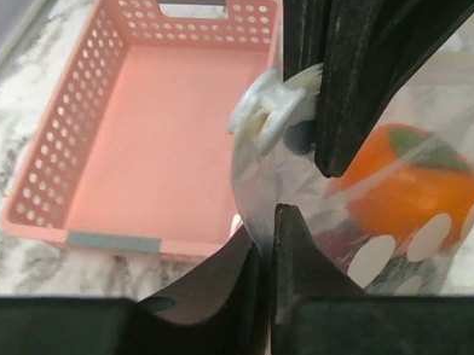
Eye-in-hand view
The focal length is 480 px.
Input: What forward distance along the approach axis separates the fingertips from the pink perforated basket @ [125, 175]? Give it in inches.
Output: 9.0 inches.
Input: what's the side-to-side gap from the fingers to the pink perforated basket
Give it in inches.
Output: 6.8 inches to the left.
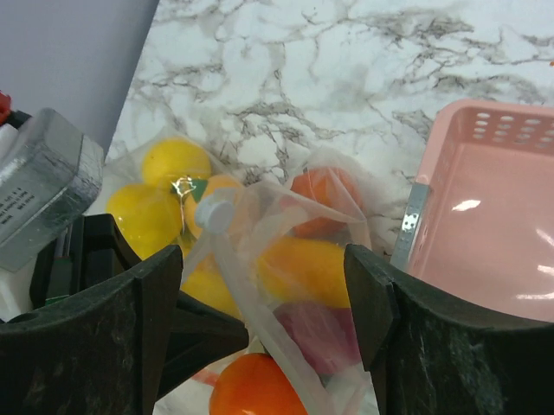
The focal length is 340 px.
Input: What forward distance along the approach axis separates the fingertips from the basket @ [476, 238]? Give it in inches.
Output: 3.3 inches.
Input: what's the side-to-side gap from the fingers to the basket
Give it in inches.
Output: 7.1 inches to the right.
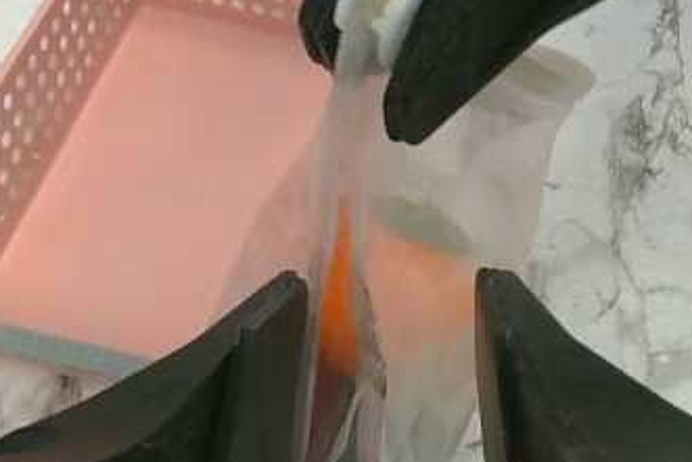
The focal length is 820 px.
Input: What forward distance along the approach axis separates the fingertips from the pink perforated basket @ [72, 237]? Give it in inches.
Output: 8.2 inches.
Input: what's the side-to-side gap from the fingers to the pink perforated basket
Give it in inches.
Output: 8.0 inches to the left.
